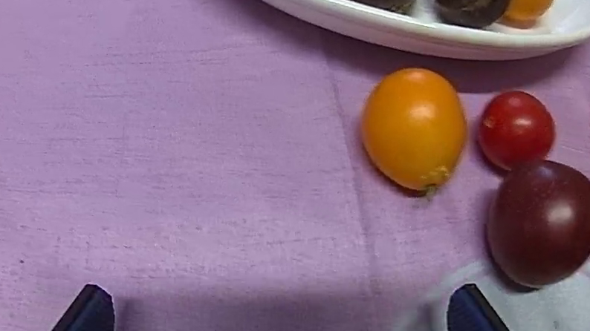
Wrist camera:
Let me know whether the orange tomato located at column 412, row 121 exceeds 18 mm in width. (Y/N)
Y

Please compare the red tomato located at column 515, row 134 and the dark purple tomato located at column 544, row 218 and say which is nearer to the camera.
The dark purple tomato, I think.

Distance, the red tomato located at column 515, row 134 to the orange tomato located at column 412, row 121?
Estimated: 43 mm.

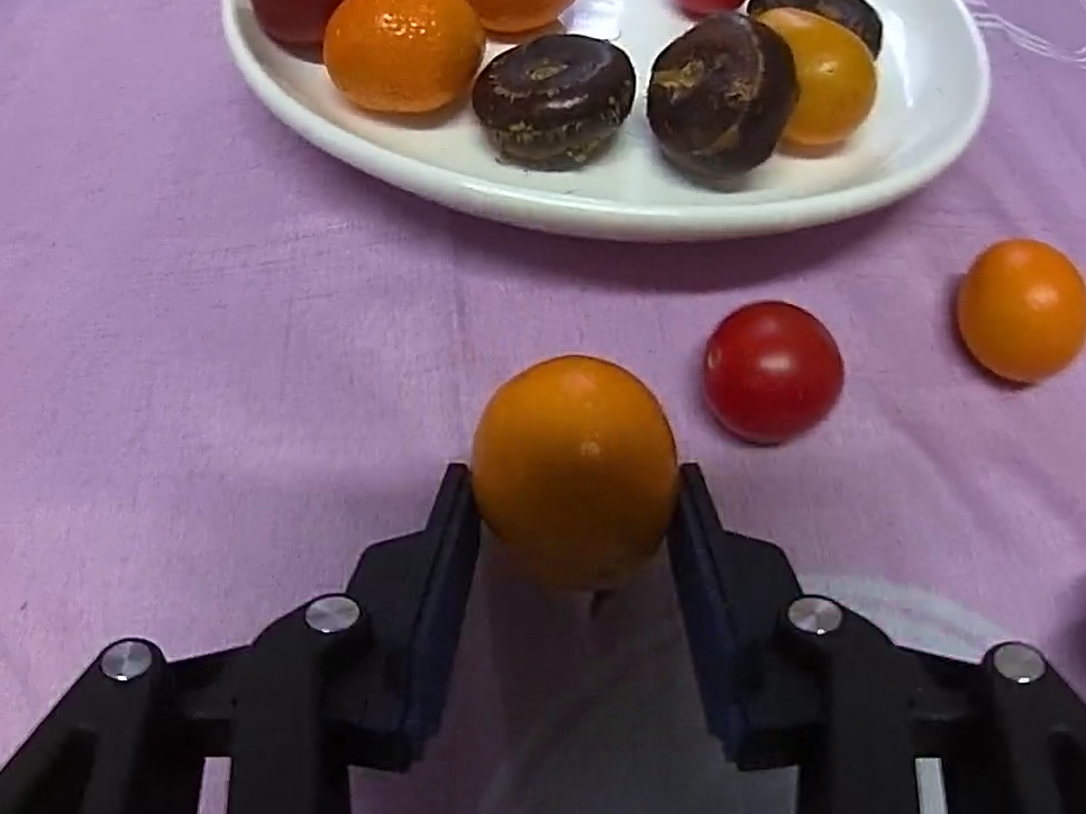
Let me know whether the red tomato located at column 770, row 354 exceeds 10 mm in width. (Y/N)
Y

